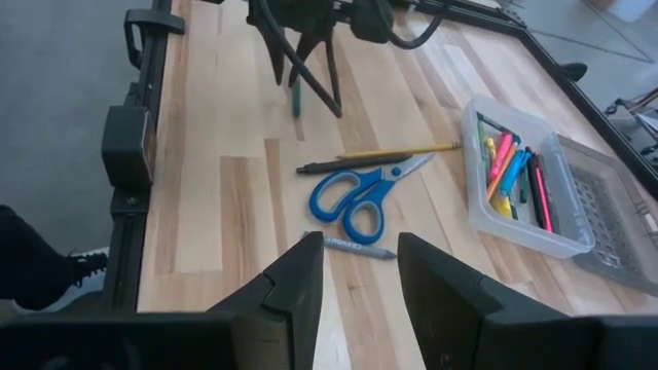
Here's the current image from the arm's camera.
Query: Is the gap between the camera and the spot at pixel (413, 266) smaller than 39 millimeters? Yes or no?
Result: No.
Query: Estimate the distance that separates the spot at pixel (413, 266) and the spot at pixel (417, 70). No need to be exact.
Result: About 500 millimeters.
Query: Which sits further from the lens, the spot at pixel (444, 80) or the spot at pixel (384, 223)?
Result: The spot at pixel (444, 80).
Query: Where along the depth axis is the spot at pixel (533, 187), counting from the camera? No need to be exact.
Result: About 424 millimeters.
Query: Has the spot at pixel (443, 59) got more than 300 millimeters of space between it and the camera? Yes or no?
Result: Yes.
